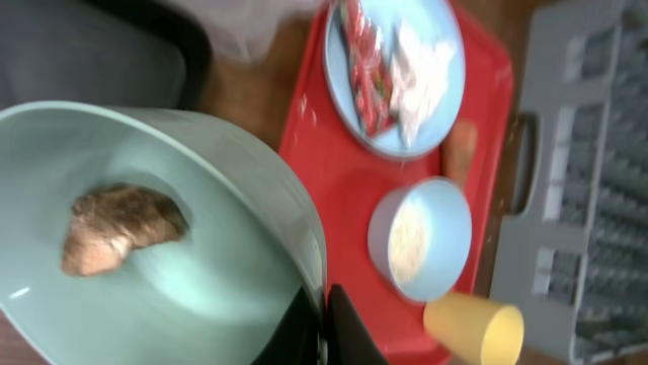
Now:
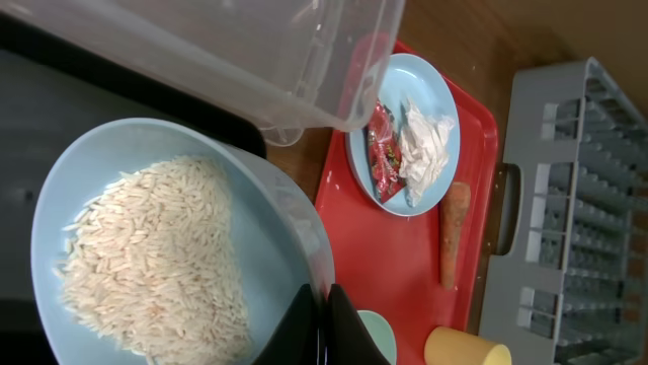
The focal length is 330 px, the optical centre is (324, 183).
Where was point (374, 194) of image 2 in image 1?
[359, 129]
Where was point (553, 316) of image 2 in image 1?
[575, 281]
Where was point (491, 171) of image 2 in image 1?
[504, 117]
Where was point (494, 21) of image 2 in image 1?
out of view
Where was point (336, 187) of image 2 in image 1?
[313, 117]
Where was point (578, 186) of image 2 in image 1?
[608, 135]
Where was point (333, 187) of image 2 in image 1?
[309, 117]
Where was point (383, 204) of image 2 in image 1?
[371, 142]
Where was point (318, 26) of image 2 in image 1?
out of view
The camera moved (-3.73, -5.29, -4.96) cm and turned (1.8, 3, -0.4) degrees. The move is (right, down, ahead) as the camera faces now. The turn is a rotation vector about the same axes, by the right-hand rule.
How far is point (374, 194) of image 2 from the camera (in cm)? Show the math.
Same point in image 1: (359, 129)
Lens distortion: small
With the camera's turn undone = (359, 129) rotated by (-1.8, -3, 0.4) degrees = (342, 140)
Parallax in y = 140 - 194 = -54 px
Pixels from centre = 140 - 183 = -43 px
Depth = (focal length * move down - pixels from centre * move ahead) / parallax = (330 * (-5.29) - (-43) * (-4.96)) / (-54) = (-1745.7 - 213.28) / (-54) = -1958.98 / (-54) = 36.3 cm
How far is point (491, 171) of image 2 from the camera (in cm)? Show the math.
Same point in image 1: (504, 117)
Lens distortion: small
With the camera's turn undone = (504, 117) rotated by (-1.8, -3, 0.4) degrees = (482, 130)
Parallax in y = 130 - 171 = -41 px
Pixels from centre = 130 - 183 = -53 px
Depth = (focal length * move down - pixels from centre * move ahead) / parallax = (330 * (-5.29) - (-53) * (-4.96)) / (-41) = (-1745.7 - 262.88) / (-41) = -2008.58 / (-41) = 49.0 cm
